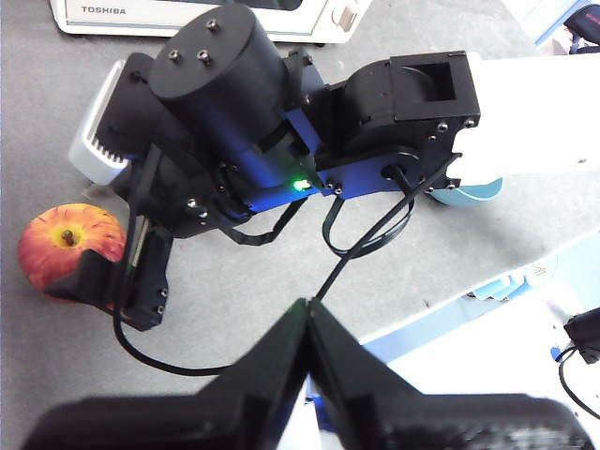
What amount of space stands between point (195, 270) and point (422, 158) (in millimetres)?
245

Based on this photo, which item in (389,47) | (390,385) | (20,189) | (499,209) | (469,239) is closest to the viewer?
(390,385)

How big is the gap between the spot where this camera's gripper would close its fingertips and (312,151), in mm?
138

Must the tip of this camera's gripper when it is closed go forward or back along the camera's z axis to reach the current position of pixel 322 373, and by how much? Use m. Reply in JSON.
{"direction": "back", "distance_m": 0.027}

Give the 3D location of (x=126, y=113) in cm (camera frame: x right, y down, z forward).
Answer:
(-10.3, -6.3, 24.3)

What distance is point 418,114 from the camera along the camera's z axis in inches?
8.64

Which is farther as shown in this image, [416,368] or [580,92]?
[416,368]

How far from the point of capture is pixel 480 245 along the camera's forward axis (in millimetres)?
574

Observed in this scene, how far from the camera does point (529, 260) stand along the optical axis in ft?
1.968

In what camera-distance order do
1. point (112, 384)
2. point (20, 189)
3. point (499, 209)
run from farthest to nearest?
1. point (499, 209)
2. point (20, 189)
3. point (112, 384)

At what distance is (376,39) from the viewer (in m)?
0.687

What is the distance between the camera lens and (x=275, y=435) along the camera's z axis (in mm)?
78

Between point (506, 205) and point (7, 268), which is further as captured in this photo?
point (506, 205)

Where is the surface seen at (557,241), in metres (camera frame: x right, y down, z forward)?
(0.378, 0.024, 0.646)

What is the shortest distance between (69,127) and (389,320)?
1.237 ft

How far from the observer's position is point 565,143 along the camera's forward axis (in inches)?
9.30

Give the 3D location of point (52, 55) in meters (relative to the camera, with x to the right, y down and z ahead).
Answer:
(-0.262, -0.175, 0.440)

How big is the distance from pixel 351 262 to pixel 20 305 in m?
0.308

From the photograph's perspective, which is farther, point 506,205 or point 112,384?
point 506,205

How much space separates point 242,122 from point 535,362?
488 mm

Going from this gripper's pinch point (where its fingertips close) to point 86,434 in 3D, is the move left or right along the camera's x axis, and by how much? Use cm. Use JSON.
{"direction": "left", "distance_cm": 2.8}

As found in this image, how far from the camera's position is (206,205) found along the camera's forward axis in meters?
0.254

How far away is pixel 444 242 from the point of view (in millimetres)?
549

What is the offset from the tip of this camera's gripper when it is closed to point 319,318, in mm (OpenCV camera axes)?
(2, -5, -11)

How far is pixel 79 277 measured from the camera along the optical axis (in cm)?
24.6

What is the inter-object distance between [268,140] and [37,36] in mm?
368
